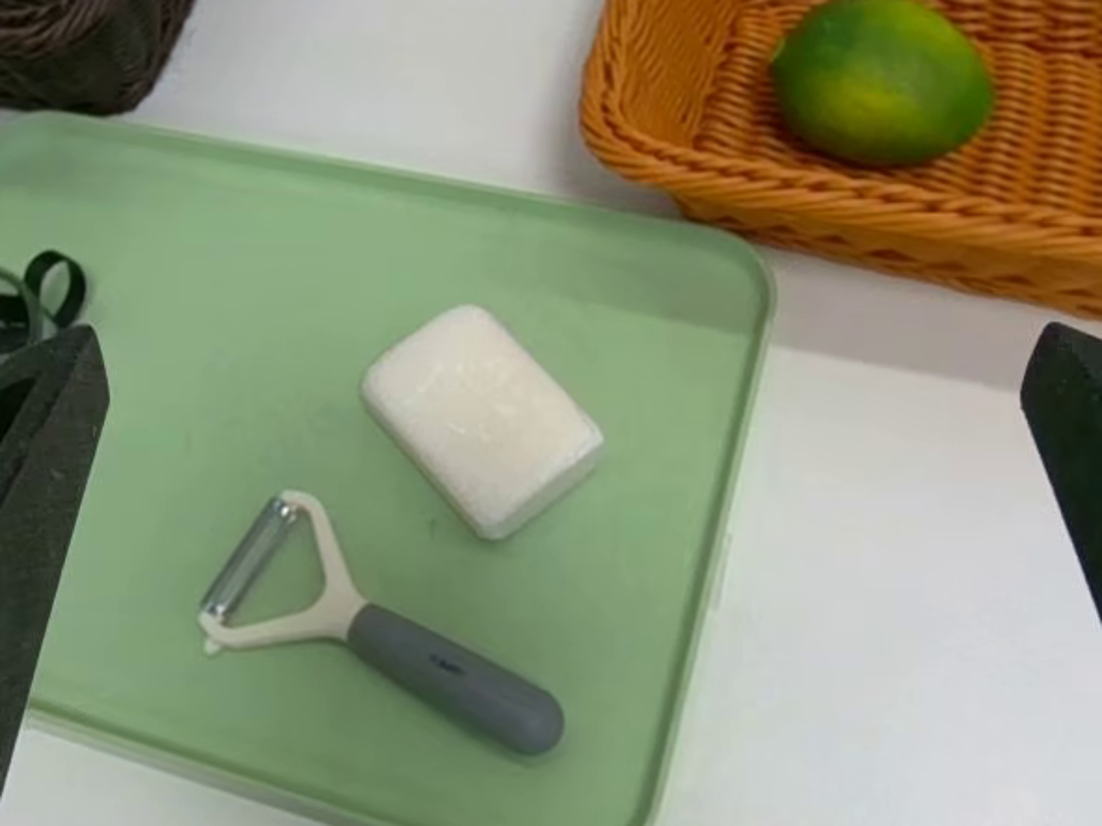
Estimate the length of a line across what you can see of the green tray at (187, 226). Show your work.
Actual size ≈ 27.5 cm
Opposite edges: (229, 787), (362, 165)
Size in the image = √((362 − 229)² + (787 − 165)²) = 636 px
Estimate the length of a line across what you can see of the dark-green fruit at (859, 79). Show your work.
Actual size ≈ 8.3 cm
Opposite edges: (771, 79), (993, 79)
Size in the image = 993 − 771 = 222 px
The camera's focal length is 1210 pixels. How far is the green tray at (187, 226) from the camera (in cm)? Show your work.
Depth = focal length × actual size ÷ size in the image = 1210 × 27.5 ÷ 636 = 52.3 cm
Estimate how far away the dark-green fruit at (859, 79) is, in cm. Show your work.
Depth = focal length × actual size ÷ size in the image = 1210 × 8.3 ÷ 222 = 45.2 cm
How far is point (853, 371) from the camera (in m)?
0.483
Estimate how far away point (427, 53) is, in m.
0.587
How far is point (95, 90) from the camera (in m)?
0.563
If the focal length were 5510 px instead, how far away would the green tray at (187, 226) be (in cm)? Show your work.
Depth = focal length × actual size ÷ size in the image = 5510 × 27.5 ÷ 636 = 238.2 cm
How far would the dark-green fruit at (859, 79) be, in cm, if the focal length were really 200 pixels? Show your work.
Depth = focal length × actual size ÷ size in the image = 200 × 8.3 ÷ 222 = 7.5 cm
